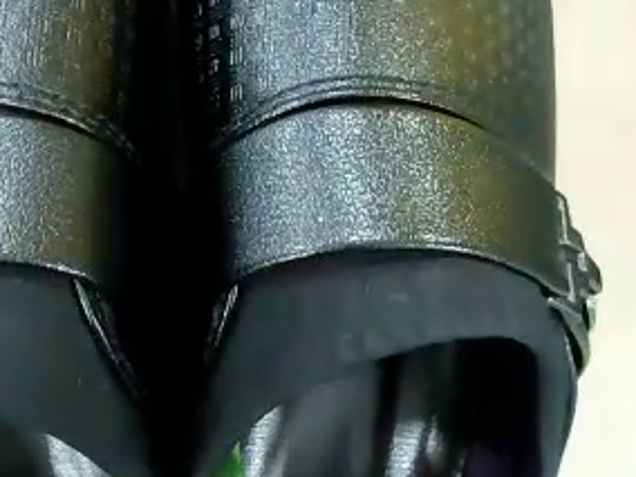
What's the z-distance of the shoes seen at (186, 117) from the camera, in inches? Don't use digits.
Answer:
Five inches
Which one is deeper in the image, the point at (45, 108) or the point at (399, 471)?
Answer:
The point at (399, 471)
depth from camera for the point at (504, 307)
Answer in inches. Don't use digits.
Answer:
Four inches
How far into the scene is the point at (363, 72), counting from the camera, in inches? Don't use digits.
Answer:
Five inches
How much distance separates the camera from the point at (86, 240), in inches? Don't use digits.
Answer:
Four inches
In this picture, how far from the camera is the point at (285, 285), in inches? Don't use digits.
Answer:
Four inches
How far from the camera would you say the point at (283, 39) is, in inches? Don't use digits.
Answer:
Five inches
